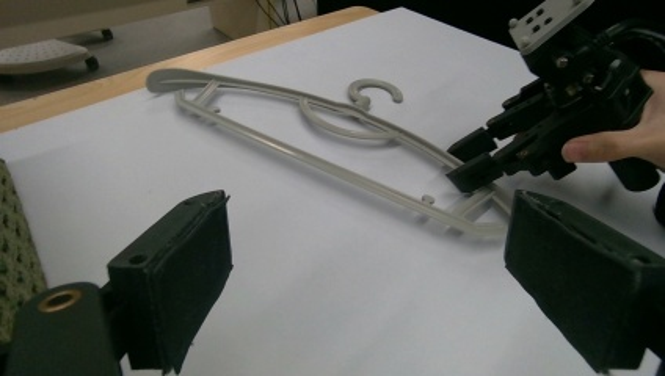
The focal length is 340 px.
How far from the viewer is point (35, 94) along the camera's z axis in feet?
4.654

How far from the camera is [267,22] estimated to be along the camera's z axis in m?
1.661

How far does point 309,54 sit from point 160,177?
0.279m

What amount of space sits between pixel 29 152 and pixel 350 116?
0.305 metres

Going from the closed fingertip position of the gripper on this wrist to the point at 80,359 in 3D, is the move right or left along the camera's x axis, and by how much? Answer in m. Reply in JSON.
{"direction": "left", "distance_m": 0.045}

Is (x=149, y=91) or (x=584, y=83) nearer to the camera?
(x=584, y=83)

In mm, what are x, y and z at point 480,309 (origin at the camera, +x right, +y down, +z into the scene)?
(97, 80, 223)

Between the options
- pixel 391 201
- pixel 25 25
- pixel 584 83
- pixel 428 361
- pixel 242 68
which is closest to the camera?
pixel 428 361

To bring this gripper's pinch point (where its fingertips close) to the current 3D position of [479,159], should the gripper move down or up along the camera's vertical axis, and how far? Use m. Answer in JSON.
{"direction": "up", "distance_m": 0.030}

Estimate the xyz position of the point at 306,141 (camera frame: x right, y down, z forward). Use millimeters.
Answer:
(-26, -45, 336)

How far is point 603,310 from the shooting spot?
2.57 inches

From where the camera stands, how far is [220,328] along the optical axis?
20.6 cm

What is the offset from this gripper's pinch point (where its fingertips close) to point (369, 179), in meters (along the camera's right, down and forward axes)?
(0.022, -0.014, 0.184)

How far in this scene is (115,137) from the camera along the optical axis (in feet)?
1.073

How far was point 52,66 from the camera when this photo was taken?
1444 mm

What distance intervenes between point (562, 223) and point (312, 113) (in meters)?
0.304

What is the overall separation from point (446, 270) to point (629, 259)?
0.617ft

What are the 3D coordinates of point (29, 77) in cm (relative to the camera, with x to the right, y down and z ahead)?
(-135.5, -49.0, 150.5)

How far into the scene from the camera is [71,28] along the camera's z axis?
3.695ft

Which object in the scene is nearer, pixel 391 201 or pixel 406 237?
pixel 406 237

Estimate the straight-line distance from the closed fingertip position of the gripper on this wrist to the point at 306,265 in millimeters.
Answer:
138

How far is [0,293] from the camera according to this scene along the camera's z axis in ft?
0.522

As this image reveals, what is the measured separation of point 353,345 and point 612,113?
0.218 meters

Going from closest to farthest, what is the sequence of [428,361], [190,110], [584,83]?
[428,361] < [584,83] < [190,110]

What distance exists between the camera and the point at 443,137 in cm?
35.2

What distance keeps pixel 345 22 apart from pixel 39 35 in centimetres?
109.8

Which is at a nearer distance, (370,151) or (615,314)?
(615,314)
